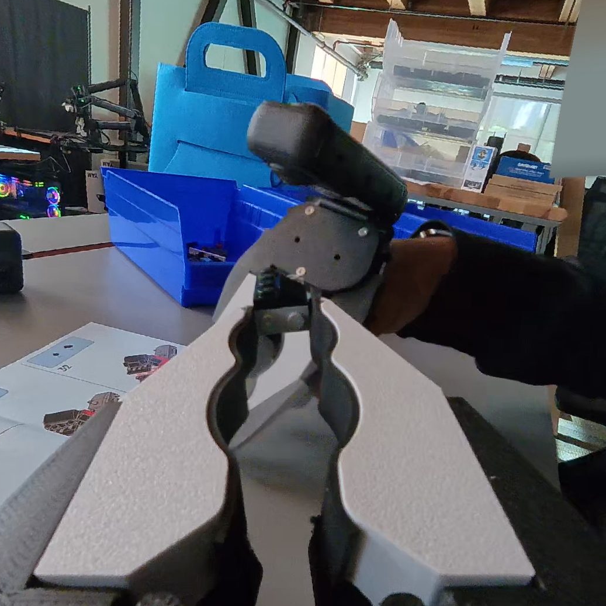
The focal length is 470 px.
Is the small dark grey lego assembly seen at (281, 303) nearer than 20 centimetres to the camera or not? Yes
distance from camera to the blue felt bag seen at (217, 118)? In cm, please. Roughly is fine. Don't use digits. Eighty-four centimetres
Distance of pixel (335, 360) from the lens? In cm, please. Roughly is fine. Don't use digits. Eleven centimetres
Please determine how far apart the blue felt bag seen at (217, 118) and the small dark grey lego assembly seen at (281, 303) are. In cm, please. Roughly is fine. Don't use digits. Seventy-seven centimetres
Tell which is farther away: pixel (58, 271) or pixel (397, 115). Pixel (397, 115)
